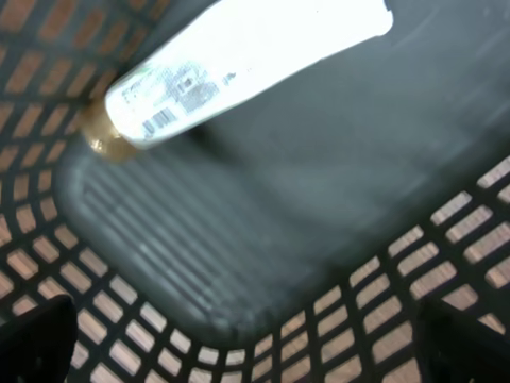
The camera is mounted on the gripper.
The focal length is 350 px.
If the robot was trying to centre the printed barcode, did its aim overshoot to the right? yes
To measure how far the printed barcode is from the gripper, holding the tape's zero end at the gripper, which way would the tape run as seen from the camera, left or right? left
